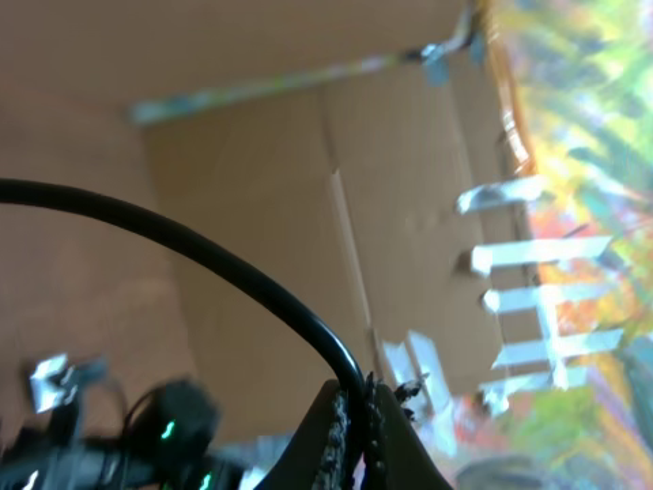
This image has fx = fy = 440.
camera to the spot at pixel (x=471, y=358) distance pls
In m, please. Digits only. 1.064
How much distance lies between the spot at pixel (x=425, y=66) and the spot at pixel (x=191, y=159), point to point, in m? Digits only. 0.595
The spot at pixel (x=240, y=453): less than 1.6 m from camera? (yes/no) Yes
